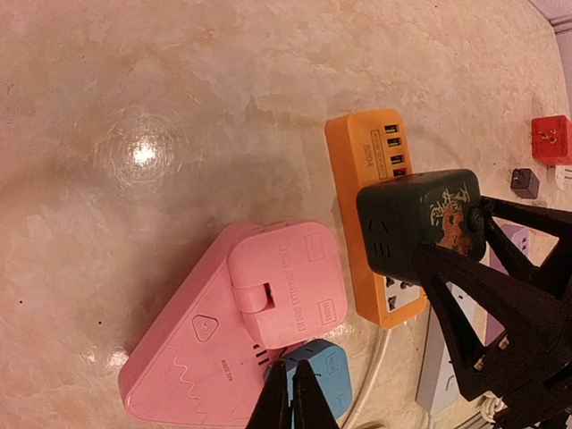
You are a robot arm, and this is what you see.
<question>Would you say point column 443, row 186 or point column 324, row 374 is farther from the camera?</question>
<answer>Point column 324, row 374.</answer>
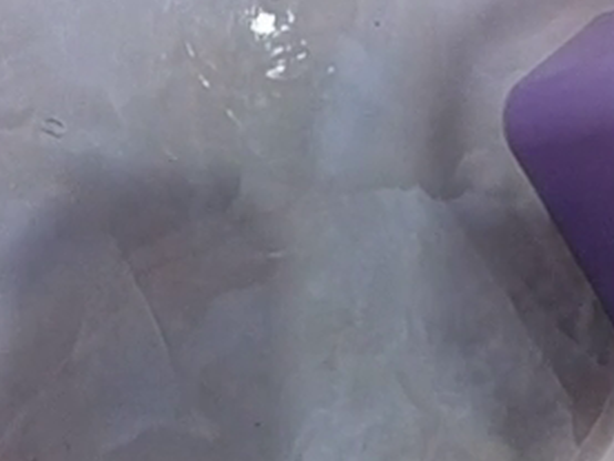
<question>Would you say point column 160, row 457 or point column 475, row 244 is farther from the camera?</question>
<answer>Point column 475, row 244.</answer>
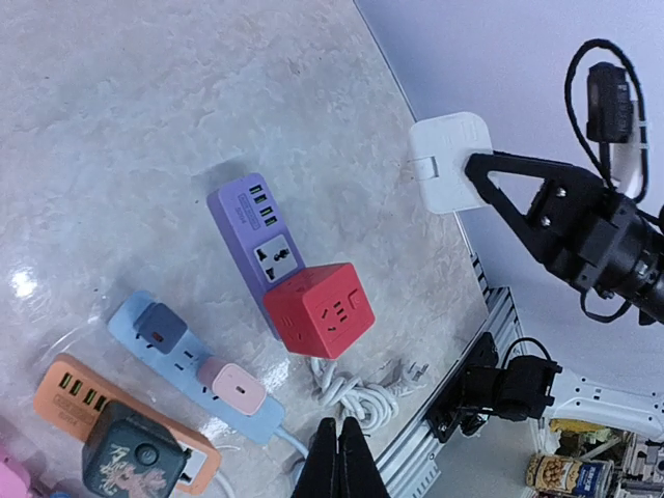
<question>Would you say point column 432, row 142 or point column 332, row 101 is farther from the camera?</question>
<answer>Point column 332, row 101.</answer>
